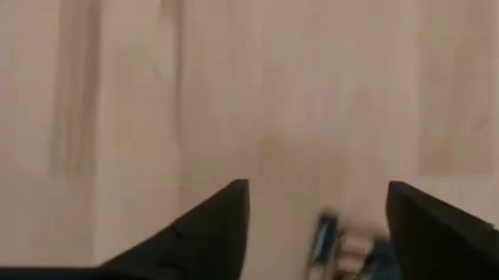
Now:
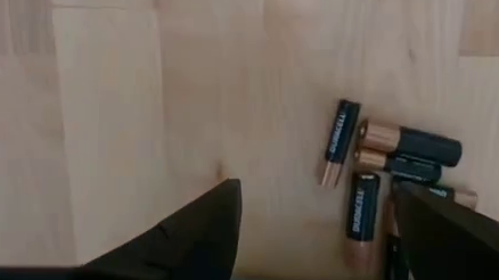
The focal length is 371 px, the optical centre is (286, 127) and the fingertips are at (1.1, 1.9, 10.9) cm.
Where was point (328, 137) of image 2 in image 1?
[312, 243]
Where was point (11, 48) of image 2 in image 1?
[62, 170]
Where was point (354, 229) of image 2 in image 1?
out of view
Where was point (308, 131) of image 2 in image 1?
[295, 239]
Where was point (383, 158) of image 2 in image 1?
[361, 261]
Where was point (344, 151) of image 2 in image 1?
[327, 257]
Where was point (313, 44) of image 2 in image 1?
[300, 164]
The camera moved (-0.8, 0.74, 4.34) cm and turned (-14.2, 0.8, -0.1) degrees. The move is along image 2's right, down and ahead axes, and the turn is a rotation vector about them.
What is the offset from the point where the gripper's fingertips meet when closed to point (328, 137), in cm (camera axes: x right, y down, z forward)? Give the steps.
In image 1: (312, 243)
Lens distortion: small
Without the rotation = (312, 243) rotated by (14.2, -0.8, 0.1) degrees = (306, 147)
Parallax in x = 306 - 328 = -22 px
Pixels from centre = 306 - 286 = 20 px
Depth = (focal length × move right - pixels from centre × move ahead) / parallax = (371 × (-0.8) - 20 × 4.34) / (-22) = (-296.8 - 86.8) / (-22) = -383.6 / (-22) = 17.4 cm
Right of the camera = (x - centre x) × depth / focal length = (328 - 286) × 17.4 / 371 = 2.0 cm
Down from the camera = (y - centre y) × depth / focal length = (137 - 127) × 17.4 / 371 = 0.5 cm
Offset = (right, down, depth) - fingertips = (2.0, 0.5, 17.4) - (1.1, 1.9, 10.9) = (0.9, -1.4, 6.5) cm
Between the fingers? no
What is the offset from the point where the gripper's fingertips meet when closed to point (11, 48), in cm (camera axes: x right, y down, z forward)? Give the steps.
In image 1: (62, 170)
Lens distortion: small
Without the rotation = (62, 170) rotated by (14.2, -0.8, 0.1) degrees = (54, 77)
Parallax in x = 54 - 11 = 43 px
Pixels from centre = 54 - 286 = -232 px
Depth = (focal length × move right - pixels from centre × move ahead) / parallax = (371 × (-0.8) - (-232) × 4.34) / 43 = (-296.8 - (-1006.88)) / 43 = 710.08 / 43 = 16.5 cm
Right of the camera ≈ -12.4 cm
Down from the camera ≈ -3.6 cm
Offset = (right, down, depth) - fingertips = (-12.4, -3.6, 16.5) - (1.1, 1.9, 10.9) = (-13.5, -5.5, 5.6) cm
Between the fingers? no
